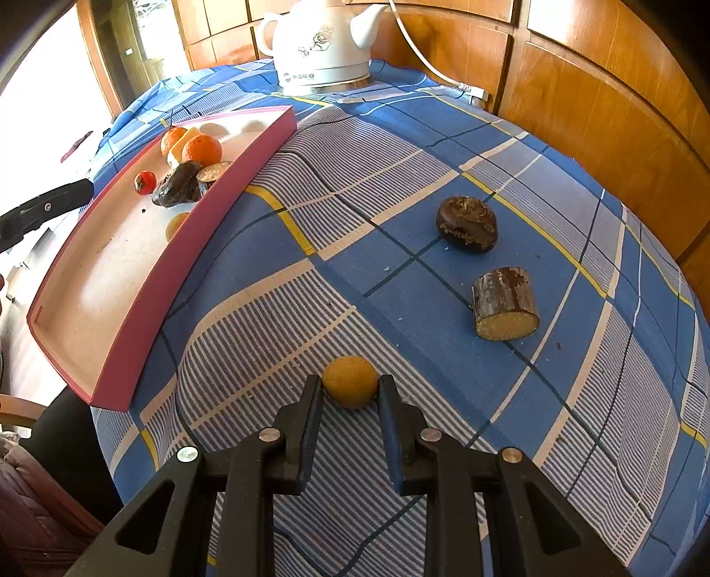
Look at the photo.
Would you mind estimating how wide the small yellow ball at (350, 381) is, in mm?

I'd put it at 23 mm.

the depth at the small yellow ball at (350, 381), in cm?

Depth: 11.2 cm.

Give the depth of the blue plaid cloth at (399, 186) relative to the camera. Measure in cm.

It's 19.4 cm away.

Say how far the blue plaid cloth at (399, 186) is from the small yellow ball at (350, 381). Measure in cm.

Roughly 15.5 cm in a straight line.

